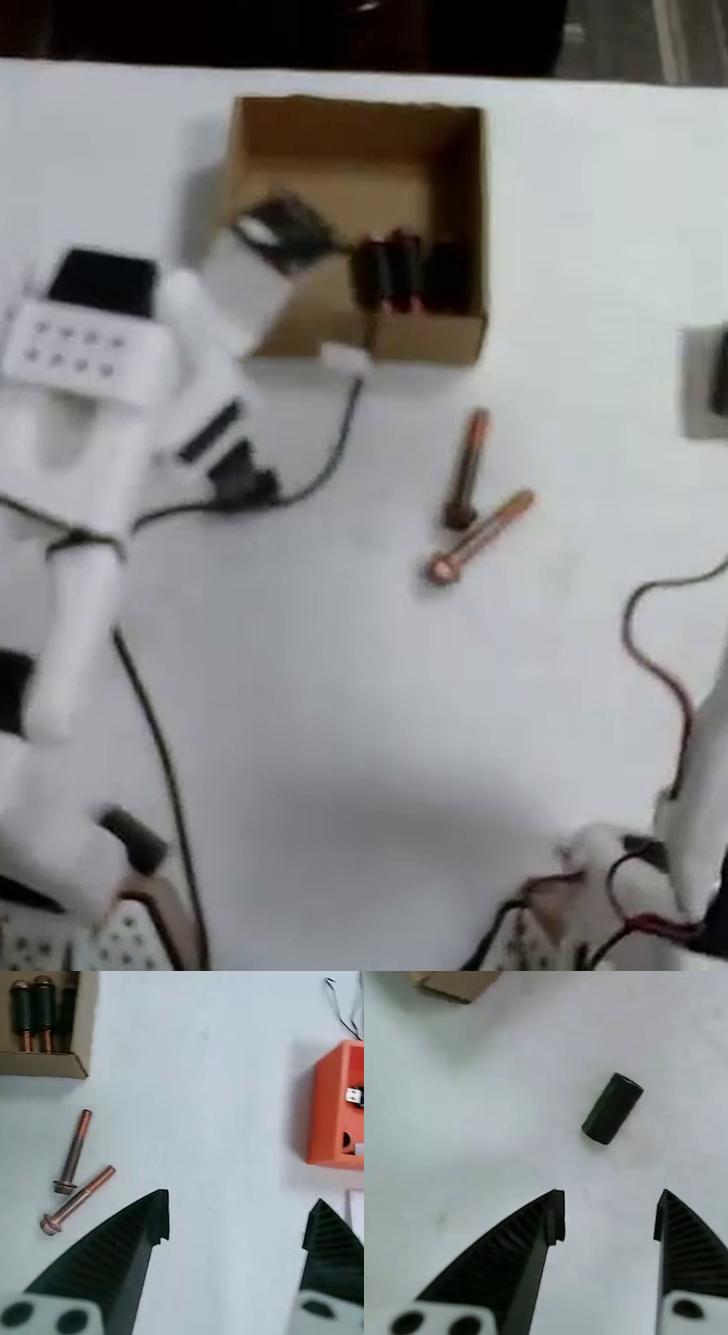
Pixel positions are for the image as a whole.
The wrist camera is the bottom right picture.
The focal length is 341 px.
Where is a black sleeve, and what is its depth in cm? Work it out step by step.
Position in the image: (613, 1110)
Edge pixels: (593, 1139), (630, 1079)
Size in pixels = √((630 - 593)² + (1139 - 1079)²) = 70 px
Actual size ≈ 3.6 cm
Distance = focal length · actual size / size in pixels = 341 · 3.6 / 70 = 17.5 cm
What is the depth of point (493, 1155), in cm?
20.5
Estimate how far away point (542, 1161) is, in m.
0.203
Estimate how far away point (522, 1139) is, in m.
0.200
